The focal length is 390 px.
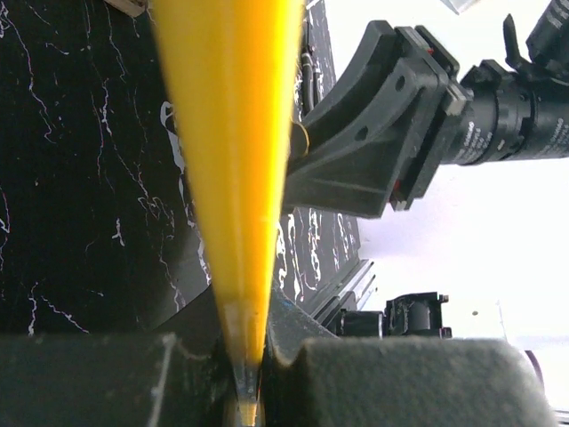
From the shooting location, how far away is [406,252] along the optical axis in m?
0.805

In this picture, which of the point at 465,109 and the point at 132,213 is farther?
the point at 132,213

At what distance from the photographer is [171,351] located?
35mm

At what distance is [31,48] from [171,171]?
0.110 metres

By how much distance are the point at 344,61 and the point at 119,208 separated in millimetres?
685

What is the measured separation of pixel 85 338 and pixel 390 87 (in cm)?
20.2

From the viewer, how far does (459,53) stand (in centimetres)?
72.1

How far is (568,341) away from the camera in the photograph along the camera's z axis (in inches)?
16.75

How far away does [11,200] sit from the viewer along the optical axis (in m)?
0.159

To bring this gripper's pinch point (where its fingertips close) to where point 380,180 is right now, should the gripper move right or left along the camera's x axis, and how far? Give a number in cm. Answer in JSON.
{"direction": "right", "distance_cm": 7.1}

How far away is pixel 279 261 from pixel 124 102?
0.778 ft

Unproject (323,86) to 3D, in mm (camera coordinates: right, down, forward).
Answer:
(63, -212, 653)

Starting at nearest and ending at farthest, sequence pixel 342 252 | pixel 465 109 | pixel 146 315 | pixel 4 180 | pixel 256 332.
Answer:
pixel 256 332 < pixel 4 180 < pixel 465 109 < pixel 146 315 < pixel 342 252

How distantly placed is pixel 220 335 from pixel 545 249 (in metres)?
0.799

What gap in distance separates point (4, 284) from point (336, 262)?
500mm

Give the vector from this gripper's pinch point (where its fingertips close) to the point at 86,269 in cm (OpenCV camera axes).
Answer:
(-8.8, 1.0, 4.3)

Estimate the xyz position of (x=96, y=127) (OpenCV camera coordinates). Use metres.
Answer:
(-0.106, -0.048, 0.207)

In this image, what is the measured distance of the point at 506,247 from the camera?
0.738 m

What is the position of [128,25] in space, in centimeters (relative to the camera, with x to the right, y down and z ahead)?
(-10.1, -12.2, 24.1)

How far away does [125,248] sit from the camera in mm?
218

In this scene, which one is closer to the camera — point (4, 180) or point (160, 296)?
point (4, 180)

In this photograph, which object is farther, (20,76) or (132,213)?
(132,213)

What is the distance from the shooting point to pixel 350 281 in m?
0.675

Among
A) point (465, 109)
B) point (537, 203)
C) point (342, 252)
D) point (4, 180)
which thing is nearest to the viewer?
point (4, 180)

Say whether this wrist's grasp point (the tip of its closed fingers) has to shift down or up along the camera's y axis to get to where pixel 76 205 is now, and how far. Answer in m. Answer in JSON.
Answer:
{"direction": "up", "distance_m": 0.024}

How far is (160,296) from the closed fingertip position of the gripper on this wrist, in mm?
117

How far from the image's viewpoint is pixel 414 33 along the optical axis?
0.223 meters
